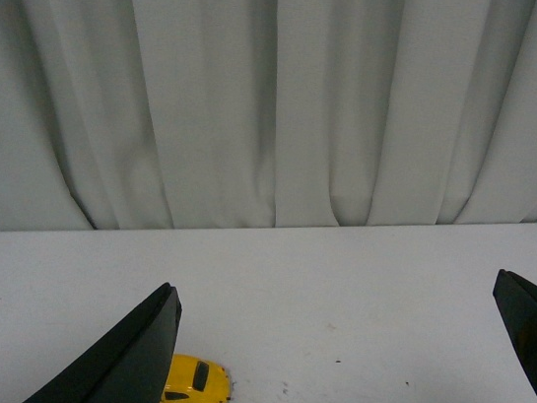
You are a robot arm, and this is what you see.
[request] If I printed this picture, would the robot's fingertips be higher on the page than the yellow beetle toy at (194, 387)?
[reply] yes
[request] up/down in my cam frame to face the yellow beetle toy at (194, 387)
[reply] down
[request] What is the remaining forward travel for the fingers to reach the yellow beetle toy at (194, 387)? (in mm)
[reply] around 125 millimetres
